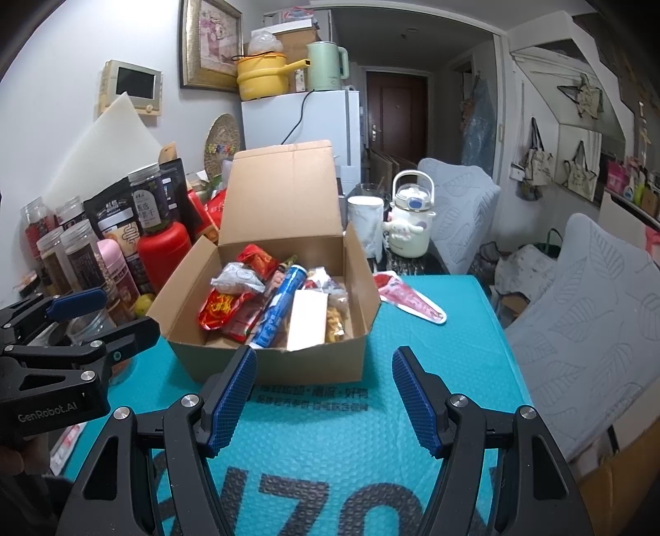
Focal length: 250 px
pixel column 338, row 98 distance from viewpoint: 83.1 cm
pixel column 175, row 97 distance from lens: 55.7 cm
pixel column 294, row 281 z distance from camera: 36.3 cm
pixel column 294, row 281 to pixel column 516, row 321 dist: 58.0 cm
